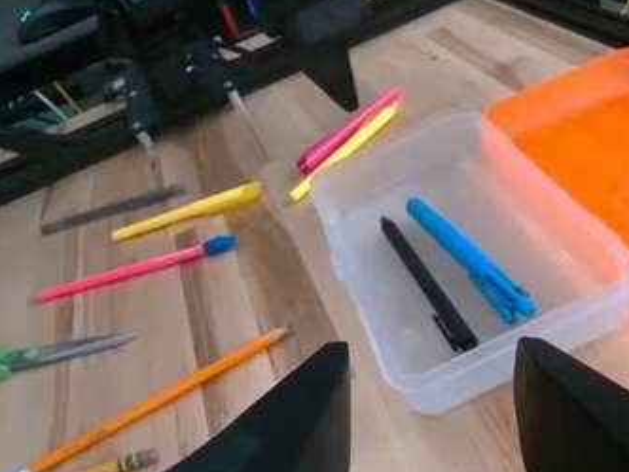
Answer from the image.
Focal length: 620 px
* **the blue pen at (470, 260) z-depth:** 35 centimetres.
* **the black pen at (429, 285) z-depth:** 35 centimetres.
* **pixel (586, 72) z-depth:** 44 centimetres.
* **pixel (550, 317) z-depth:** 27 centimetres.
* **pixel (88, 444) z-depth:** 37 centimetres.
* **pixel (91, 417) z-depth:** 38 centimetres.
